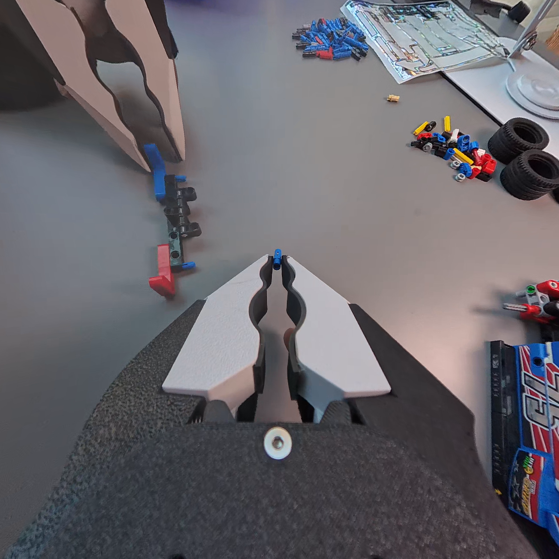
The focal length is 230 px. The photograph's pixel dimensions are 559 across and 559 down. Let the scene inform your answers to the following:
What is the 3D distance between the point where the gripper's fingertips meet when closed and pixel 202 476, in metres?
0.12

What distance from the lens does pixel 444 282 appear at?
0.617 feet

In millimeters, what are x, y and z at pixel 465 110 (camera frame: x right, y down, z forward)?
(215, -195, 271)

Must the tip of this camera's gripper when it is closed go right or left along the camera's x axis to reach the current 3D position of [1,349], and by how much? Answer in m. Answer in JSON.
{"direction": "left", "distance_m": 0.169}

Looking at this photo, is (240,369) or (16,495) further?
(16,495)

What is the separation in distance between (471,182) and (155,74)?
0.29 metres

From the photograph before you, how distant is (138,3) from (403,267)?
0.840 feet

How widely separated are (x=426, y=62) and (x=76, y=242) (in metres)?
0.42

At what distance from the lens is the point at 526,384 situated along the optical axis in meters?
0.15

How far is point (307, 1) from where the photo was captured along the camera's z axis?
32.6 centimetres

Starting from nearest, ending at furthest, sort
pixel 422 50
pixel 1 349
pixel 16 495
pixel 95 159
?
pixel 16 495
pixel 1 349
pixel 95 159
pixel 422 50

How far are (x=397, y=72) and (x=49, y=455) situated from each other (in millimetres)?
462

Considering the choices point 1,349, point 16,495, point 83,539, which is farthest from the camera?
point 1,349

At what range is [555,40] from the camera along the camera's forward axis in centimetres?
153.5

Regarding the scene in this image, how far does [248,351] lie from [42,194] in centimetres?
22.4

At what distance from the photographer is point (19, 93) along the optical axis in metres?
0.20

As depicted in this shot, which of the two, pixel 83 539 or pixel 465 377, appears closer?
pixel 83 539

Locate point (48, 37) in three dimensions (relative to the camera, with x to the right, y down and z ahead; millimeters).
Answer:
(-138, -144, 140)

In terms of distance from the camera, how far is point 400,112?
0.850 ft

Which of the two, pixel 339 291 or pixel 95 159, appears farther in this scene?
pixel 95 159

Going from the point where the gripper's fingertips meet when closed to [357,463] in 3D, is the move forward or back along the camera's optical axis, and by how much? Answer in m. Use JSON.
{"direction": "back", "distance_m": 0.106}

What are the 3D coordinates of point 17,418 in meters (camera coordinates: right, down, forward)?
(-0.146, 0.078, 0.131)

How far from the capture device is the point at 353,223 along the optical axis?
0.20 metres

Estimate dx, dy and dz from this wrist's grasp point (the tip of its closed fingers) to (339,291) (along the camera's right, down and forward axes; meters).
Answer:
(0.046, 0.024, 0.025)

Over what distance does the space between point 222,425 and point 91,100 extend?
8.57 inches

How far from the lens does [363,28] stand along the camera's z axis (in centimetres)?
30.7

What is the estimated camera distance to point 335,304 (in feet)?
0.31
